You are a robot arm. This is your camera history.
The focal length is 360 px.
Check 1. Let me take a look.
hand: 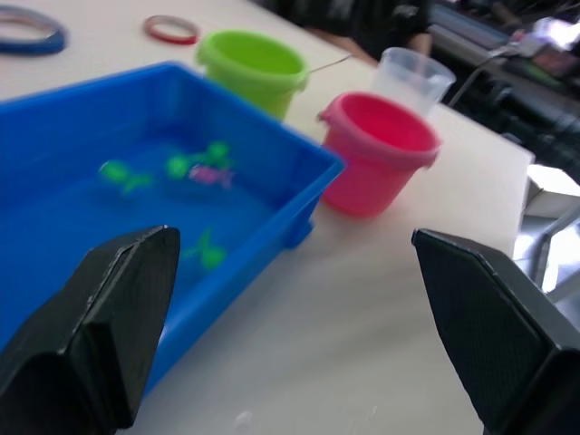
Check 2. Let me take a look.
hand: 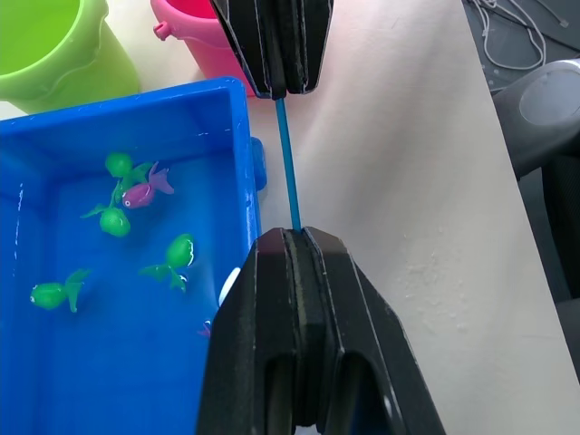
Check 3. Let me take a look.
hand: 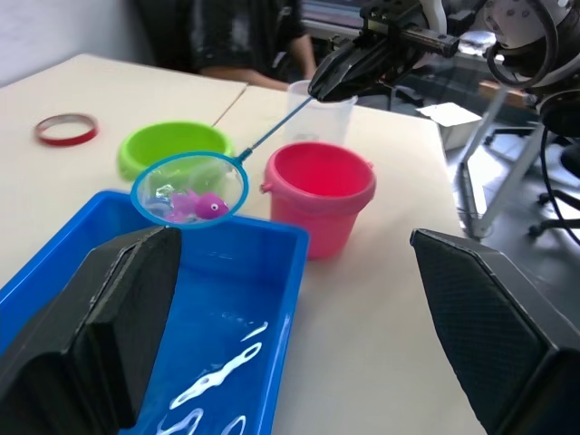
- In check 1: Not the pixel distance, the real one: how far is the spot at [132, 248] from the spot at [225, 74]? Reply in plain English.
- It's about 303 mm.
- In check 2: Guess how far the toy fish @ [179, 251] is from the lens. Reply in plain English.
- Looks like 237 mm.
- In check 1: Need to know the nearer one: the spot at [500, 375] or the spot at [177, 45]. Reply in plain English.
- The spot at [500, 375].
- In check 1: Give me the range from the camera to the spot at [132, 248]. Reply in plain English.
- I'd estimate 71 mm.
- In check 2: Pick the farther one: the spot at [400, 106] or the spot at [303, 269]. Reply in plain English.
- The more distant is the spot at [400, 106].
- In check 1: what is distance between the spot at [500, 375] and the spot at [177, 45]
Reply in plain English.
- It comes to 592 mm.
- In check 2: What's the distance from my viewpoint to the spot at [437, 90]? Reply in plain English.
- Estimated at 289 mm.
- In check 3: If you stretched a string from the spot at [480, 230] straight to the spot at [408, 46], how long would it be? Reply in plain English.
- Straight line: 1364 mm.
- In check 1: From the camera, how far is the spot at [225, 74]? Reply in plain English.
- It's about 337 mm away.
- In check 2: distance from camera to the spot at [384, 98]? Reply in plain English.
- Its depth is about 293 mm.
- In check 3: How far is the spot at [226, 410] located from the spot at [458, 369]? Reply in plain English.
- That's roughly 215 mm.
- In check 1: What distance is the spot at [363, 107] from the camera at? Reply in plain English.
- That's 389 mm.
